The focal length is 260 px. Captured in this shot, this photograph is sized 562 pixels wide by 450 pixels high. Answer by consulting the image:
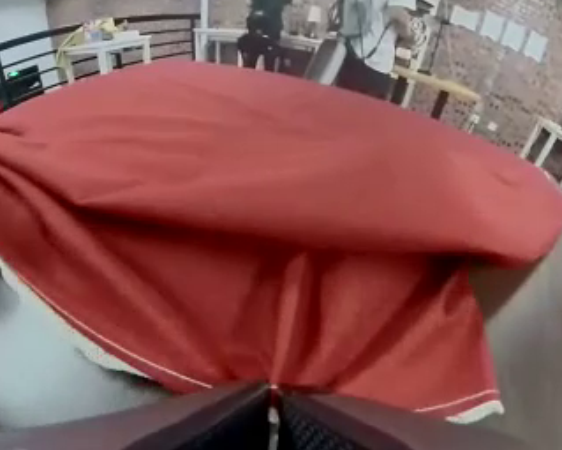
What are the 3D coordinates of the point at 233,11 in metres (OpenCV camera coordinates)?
(-0.671, -3.162, 3.363)

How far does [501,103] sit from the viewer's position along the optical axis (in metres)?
2.595

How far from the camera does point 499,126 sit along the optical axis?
2.733 m

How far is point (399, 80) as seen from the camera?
1.802 meters

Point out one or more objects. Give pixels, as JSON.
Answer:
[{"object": "cloth", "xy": [235, 212]}]

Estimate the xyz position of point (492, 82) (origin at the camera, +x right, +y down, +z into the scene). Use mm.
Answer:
(2508, -1743, 2527)

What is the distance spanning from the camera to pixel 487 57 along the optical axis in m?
2.411

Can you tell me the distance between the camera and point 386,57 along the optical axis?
4.674 ft

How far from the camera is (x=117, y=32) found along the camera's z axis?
2024mm

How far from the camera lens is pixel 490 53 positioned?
2.370m

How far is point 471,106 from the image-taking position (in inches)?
110.00
